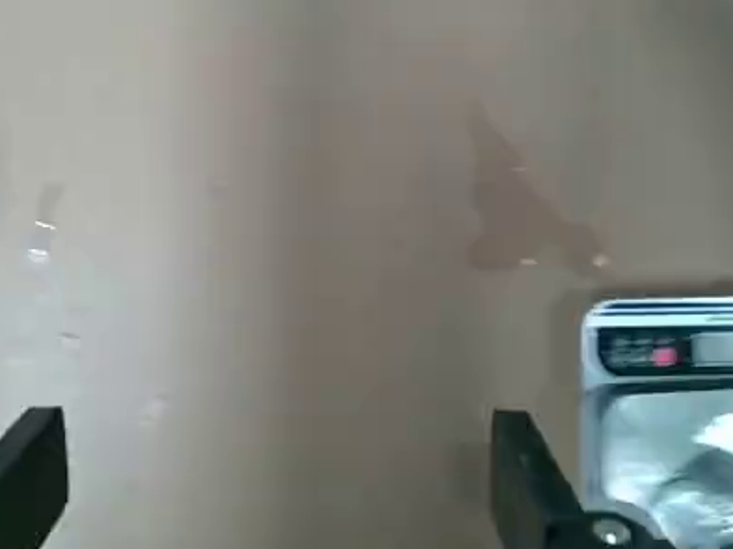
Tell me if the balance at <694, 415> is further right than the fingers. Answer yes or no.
yes

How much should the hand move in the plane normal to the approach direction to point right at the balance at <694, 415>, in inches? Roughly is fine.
right: 10, down: 5

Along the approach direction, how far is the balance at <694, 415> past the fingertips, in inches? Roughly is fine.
12

